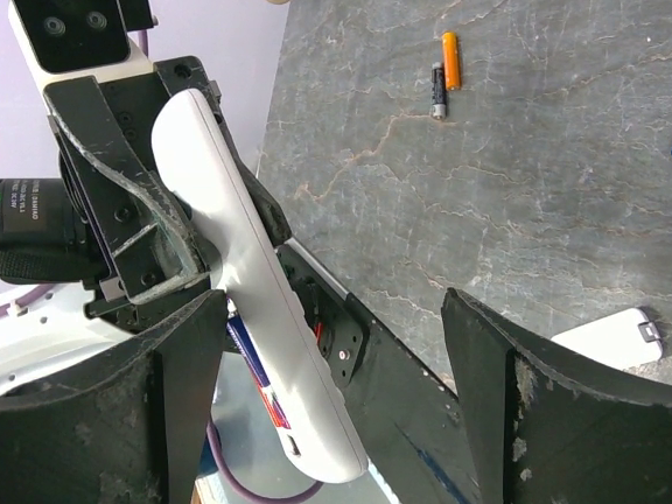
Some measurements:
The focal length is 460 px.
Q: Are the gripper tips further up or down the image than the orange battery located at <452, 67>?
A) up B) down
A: B
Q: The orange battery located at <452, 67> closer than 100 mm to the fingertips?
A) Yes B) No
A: B
